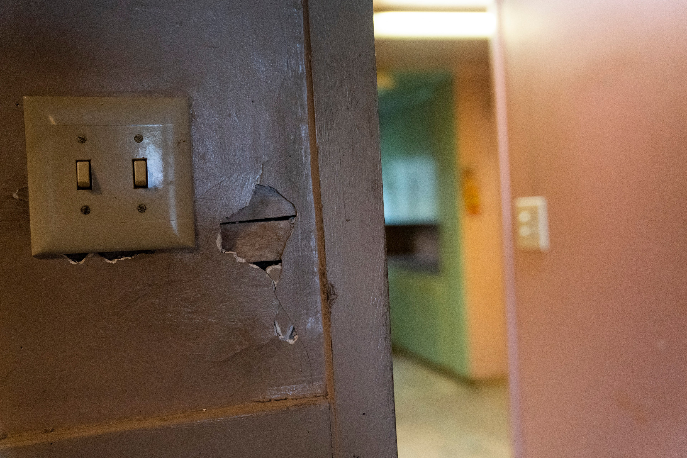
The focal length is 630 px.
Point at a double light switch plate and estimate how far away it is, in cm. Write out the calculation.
Pixel: (108, 173)
Edges: (27, 157), (192, 191)
Size in pixels = √((192 − 27)² + (191 − 157)²) = 168 px
Physical size ≈ 11.7 cm
Depth = focal length × physical size / size in pixels = 630 × 11.7 / 168 = 43.9 cm
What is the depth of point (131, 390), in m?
0.45
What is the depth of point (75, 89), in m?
0.44
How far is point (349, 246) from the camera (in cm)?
45.4
